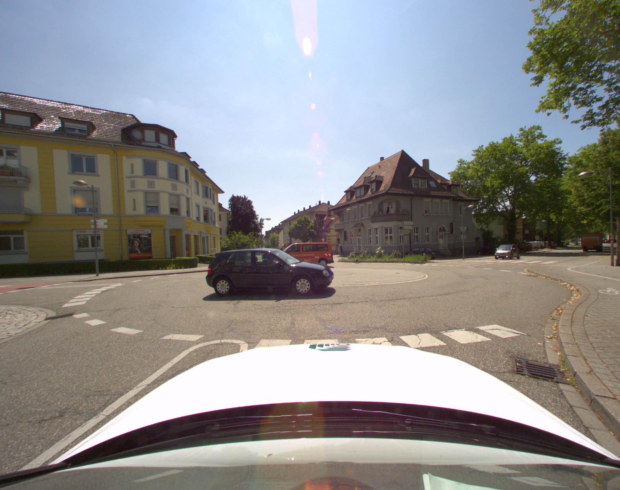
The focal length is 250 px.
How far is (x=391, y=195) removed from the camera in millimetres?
31692

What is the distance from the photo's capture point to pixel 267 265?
8.76m

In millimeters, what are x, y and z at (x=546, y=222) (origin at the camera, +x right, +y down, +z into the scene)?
(62225, -5789, 62589)

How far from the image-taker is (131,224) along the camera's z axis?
81.2 ft

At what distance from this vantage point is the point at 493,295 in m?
6.99

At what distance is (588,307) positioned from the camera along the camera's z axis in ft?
16.9

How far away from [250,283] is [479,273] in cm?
1160

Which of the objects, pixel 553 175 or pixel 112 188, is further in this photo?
pixel 553 175

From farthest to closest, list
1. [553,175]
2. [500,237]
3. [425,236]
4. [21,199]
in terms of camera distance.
[500,237] > [553,175] > [425,236] > [21,199]

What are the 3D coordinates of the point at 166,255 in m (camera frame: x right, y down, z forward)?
(-13.72, 0.97, 25.48)

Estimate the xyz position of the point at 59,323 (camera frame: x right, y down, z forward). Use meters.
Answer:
(-5.57, 1.73, 6.06)

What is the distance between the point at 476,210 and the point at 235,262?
4631cm

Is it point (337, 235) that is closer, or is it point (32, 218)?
point (32, 218)

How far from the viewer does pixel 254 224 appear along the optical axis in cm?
5739

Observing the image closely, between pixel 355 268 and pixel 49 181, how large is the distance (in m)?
26.0

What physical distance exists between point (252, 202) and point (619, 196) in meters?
55.1

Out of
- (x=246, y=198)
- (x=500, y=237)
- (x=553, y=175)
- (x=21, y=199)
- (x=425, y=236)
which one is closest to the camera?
(x=21, y=199)

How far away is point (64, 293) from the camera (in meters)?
10.6

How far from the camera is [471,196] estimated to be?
4504 cm

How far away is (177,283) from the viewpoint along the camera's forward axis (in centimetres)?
1224

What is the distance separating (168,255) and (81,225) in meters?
6.93

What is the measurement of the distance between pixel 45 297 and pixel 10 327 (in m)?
5.03

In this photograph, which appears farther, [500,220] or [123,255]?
[500,220]
